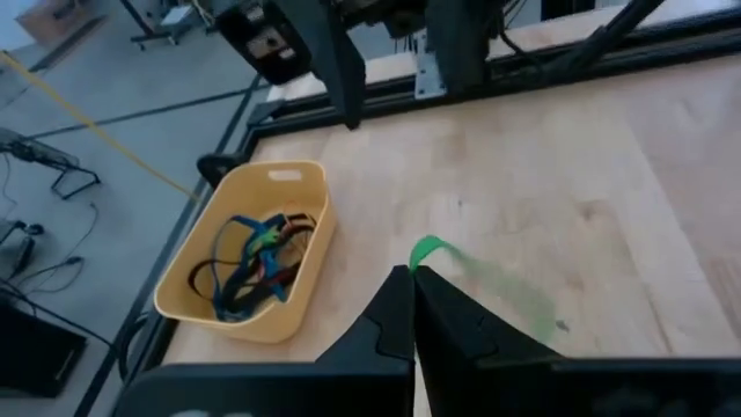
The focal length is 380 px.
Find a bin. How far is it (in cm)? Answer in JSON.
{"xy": [263, 185], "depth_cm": 46.9}
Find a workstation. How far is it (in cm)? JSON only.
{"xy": [567, 175], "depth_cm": 40.8}
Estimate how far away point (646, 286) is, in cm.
31.4
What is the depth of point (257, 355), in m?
0.380
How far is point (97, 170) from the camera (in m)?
2.554
